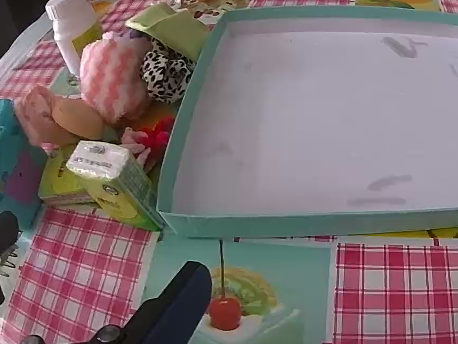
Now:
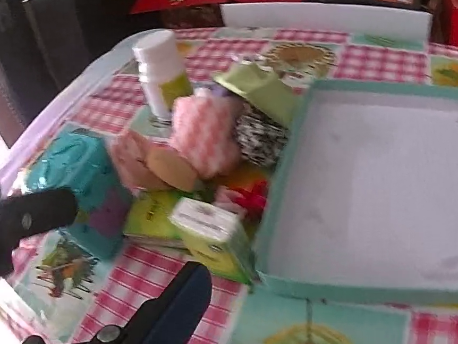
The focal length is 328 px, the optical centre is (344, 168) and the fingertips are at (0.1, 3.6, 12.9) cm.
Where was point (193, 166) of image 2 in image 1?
[99, 112]
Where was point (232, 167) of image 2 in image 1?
[140, 109]
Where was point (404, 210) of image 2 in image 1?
[323, 133]
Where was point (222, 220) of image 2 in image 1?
[115, 156]
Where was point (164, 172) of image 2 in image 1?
[69, 122]
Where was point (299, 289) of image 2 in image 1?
[206, 227]
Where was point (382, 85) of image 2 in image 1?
[299, 9]
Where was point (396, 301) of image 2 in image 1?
[318, 233]
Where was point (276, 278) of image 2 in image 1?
[177, 216]
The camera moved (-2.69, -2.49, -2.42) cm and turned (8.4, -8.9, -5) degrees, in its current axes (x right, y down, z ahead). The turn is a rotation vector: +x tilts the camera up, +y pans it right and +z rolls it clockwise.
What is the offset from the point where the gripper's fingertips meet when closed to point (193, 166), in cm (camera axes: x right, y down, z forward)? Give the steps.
In image 1: (99, 112)
Lens distortion: too large to triangulate
Estimated depth ~ 25.4 cm
Right of the camera ~ -12.6 cm
Down from the camera ~ -0.2 cm
From the fingertips = (right, down, depth) - fingertips = (-12.6, -0.2, 25.4) - (0.1, 3.6, 12.9) = (-12.7, -3.8, 12.5) cm
Between the fingers? no
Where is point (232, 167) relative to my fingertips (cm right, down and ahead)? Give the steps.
In image 1: (140, 109)
Lens distortion: too large to triangulate
Estimated depth ~ 27.8 cm
Right of the camera ~ -9.9 cm
Down from the camera ~ -0.1 cm
From the fingertips = (right, down, depth) - fingertips = (-9.9, -0.1, 27.8) - (0.1, 3.6, 12.9) = (-10.0, -3.7, 14.9) cm
Between the fingers? no
